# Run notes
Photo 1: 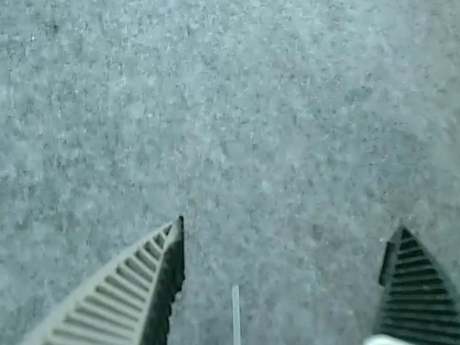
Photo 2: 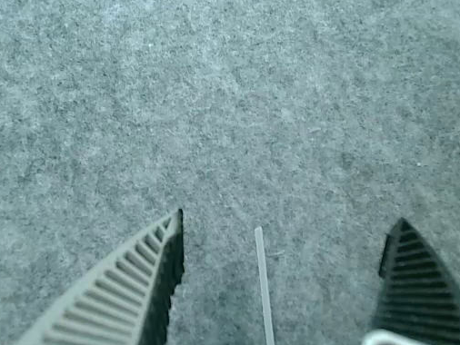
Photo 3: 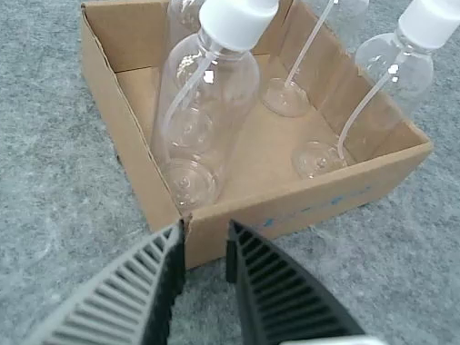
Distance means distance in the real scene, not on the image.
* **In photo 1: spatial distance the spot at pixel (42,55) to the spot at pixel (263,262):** 16 centimetres
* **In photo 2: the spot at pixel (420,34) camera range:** 21 centimetres
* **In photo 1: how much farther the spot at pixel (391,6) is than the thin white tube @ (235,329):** 10 centimetres
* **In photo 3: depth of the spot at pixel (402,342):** 19 centimetres
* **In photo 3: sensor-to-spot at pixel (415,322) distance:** 20 centimetres
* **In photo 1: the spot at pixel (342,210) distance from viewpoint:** 21 centimetres
